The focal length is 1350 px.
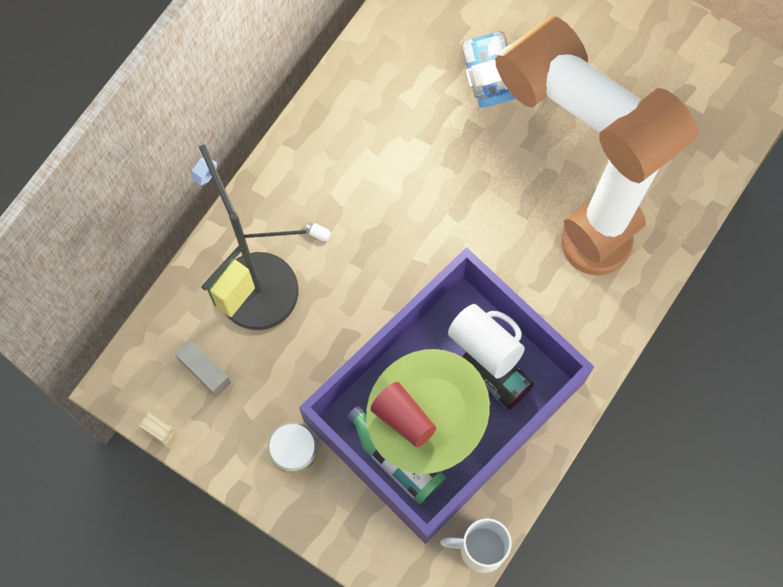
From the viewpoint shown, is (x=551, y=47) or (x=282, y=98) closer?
(x=551, y=47)

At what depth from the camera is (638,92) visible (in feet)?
8.328

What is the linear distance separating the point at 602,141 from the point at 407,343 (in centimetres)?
59.1

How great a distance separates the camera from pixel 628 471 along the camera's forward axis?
9.685 ft

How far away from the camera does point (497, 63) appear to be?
2062mm

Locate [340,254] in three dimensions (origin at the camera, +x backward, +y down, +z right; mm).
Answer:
(-2446, -70, -92)

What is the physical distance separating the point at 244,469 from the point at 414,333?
1.255ft

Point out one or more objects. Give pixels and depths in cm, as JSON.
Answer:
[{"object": "block", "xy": [157, 428], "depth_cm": 231.3}, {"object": "mug", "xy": [482, 545], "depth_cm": 229.1}]

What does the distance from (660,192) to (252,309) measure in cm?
77.7

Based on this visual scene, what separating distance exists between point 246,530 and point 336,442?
0.773 meters

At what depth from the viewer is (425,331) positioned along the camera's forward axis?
7.878 ft

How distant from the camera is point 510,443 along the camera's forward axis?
2224mm

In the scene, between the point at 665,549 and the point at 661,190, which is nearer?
the point at 661,190

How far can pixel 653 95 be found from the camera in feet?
6.422

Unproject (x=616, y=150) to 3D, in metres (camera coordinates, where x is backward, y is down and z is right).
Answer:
(-1.963, -0.208, 0.328)

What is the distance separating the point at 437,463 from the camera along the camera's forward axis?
7.317 feet

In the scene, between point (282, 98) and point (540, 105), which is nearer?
point (540, 105)

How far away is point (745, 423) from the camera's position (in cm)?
298.2
